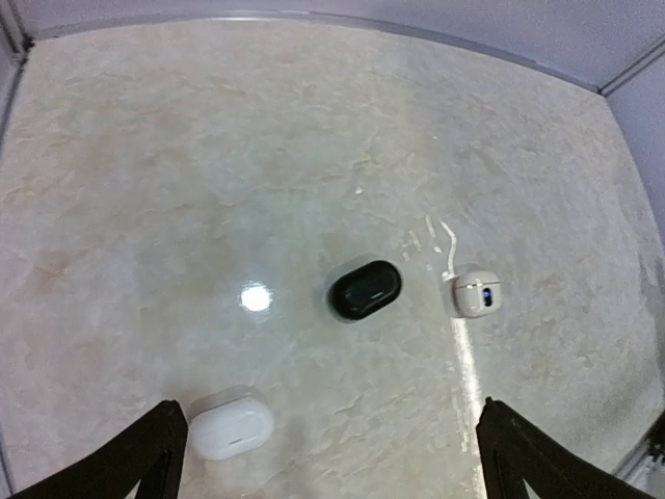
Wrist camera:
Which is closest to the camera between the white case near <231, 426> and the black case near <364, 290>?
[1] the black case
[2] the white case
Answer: [2] the white case
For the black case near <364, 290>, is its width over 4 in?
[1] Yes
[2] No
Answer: [2] No
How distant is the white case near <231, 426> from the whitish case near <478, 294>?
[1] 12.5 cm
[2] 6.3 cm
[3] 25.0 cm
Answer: [3] 25.0 cm
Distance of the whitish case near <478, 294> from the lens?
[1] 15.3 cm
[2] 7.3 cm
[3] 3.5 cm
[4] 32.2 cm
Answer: [4] 32.2 cm
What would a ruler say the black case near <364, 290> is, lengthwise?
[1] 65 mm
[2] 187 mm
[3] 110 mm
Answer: [1] 65 mm
